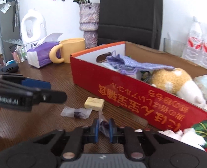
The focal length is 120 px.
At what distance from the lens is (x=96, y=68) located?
0.199 metres

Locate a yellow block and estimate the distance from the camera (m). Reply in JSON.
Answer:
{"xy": [94, 104], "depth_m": 0.199}

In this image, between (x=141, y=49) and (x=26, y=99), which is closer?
(x=26, y=99)

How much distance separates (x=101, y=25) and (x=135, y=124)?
0.444 m

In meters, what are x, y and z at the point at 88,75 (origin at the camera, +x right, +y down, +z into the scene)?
(-0.029, -0.017, 0.223)

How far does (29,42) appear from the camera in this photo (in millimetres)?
400

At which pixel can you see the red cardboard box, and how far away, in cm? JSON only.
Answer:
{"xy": [134, 99], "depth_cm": 17.1}

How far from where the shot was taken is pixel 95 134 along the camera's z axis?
0.089 meters

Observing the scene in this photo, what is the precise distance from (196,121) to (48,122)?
0.224m

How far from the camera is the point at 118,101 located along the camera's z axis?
0.197 m

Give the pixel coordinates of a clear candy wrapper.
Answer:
(77, 113)

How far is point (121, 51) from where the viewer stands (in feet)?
1.269

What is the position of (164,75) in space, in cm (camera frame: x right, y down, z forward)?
(12.5, -1.9, 21.4)

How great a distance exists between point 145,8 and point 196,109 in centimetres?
35.4

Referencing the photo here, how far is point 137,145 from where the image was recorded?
6.3 cm

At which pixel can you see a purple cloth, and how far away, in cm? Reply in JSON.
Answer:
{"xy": [134, 63], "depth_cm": 19.9}

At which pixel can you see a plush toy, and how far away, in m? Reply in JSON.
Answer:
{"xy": [173, 81], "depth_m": 0.207}

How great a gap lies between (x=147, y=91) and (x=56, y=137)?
0.405ft

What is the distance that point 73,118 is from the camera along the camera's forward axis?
7.29 inches

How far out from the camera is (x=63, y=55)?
0.387 m

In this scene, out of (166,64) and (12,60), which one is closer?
(166,64)

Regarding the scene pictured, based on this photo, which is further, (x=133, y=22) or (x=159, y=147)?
(x=133, y=22)
